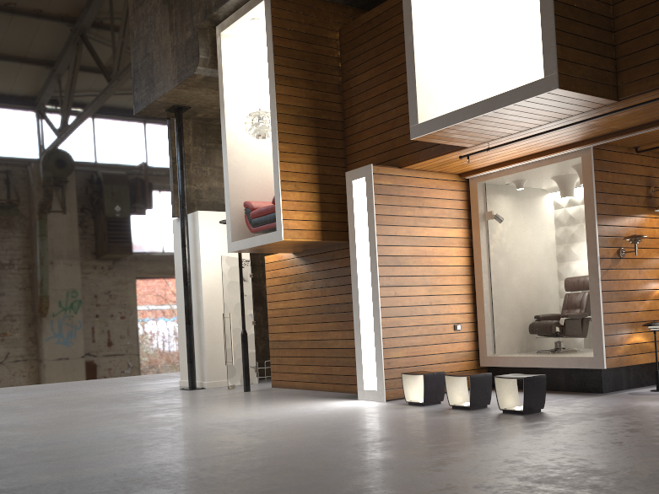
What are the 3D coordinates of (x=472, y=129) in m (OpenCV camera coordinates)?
(1.55, -1.27, 8.22)

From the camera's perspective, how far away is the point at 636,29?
7326 millimetres

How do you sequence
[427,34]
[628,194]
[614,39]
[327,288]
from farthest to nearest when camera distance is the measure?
[327,288] > [628,194] > [427,34] > [614,39]

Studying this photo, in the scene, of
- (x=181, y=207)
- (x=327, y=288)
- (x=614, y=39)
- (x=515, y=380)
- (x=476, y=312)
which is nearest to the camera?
(x=614, y=39)

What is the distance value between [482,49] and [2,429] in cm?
731

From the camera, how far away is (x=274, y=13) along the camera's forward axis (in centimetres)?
1063

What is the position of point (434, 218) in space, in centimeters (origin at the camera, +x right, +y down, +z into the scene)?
(144, -38, 1035)

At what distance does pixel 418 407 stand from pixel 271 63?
514 cm

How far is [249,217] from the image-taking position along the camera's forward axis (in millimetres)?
11365

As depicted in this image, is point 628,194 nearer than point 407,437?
No

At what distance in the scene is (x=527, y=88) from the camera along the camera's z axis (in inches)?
283

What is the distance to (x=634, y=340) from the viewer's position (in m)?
9.29

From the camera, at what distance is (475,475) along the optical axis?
4797 mm

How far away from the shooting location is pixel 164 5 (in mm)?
12909

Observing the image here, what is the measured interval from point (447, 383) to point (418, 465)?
10.9 feet

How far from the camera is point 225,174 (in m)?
11.6

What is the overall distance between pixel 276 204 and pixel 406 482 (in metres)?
6.20

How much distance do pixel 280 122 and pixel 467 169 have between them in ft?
8.71

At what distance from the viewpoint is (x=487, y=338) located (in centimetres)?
1044

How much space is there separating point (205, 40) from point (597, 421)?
27.1 feet

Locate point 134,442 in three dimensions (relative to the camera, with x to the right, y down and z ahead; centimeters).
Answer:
(-190, 190, 714)

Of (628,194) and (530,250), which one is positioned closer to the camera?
(628,194)

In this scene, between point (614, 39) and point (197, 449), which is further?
point (614, 39)
